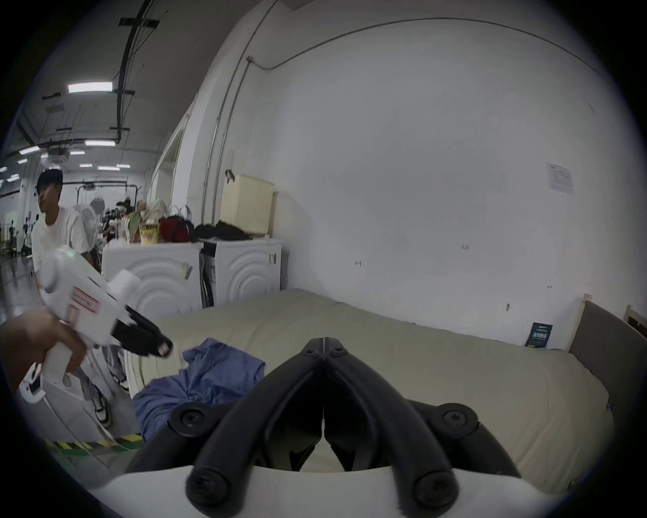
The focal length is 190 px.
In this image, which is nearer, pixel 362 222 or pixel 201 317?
pixel 201 317

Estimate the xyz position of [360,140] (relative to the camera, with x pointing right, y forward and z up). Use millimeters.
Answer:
(255, 1160, 831)

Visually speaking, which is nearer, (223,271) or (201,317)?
(201,317)

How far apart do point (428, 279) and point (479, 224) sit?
43.2 centimetres

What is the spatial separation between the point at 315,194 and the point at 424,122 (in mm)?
940

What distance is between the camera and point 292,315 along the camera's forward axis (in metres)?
0.952

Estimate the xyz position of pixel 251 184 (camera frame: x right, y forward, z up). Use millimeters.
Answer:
(-564, 1368, 584)

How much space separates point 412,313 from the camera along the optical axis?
3.432ft

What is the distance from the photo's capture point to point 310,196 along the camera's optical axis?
56.61 inches

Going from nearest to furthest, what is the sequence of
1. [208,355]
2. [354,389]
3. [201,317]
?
[354,389]
[208,355]
[201,317]

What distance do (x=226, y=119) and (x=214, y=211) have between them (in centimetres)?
105.3

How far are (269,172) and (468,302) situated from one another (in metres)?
1.920

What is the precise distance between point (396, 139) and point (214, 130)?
1.786 m

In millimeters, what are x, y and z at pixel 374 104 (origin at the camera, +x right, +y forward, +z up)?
(371, 1058, 1118)

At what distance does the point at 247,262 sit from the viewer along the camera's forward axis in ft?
3.939

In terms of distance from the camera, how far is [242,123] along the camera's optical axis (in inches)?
67.57

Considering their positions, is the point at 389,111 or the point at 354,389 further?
the point at 389,111

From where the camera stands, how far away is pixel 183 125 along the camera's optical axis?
1.849 meters

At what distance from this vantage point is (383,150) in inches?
42.35

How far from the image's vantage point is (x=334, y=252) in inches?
53.07

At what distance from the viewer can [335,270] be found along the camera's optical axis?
53.10 inches

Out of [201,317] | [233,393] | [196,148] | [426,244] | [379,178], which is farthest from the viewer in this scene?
[196,148]

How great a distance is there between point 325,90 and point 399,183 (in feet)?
3.792
